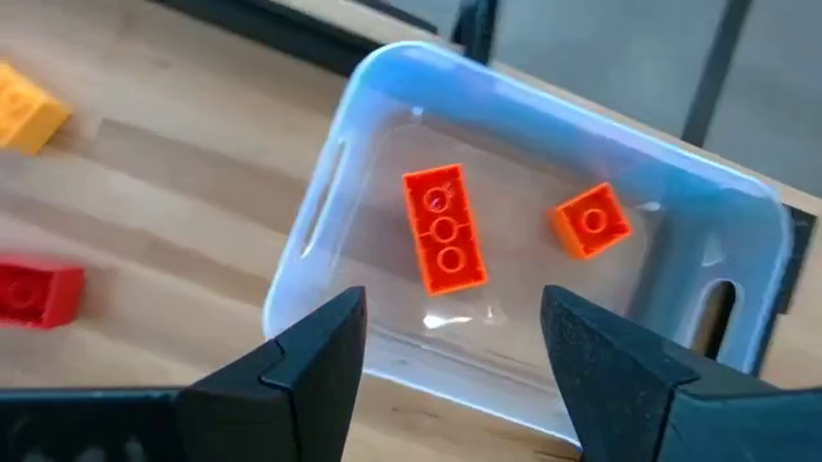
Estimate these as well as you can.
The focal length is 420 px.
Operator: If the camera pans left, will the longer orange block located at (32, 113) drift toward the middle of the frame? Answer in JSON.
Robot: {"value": "yes"}
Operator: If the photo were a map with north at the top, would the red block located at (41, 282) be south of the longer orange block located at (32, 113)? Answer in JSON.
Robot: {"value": "yes"}
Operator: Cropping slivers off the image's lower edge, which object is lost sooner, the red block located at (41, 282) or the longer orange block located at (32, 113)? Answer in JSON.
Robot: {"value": "the red block"}
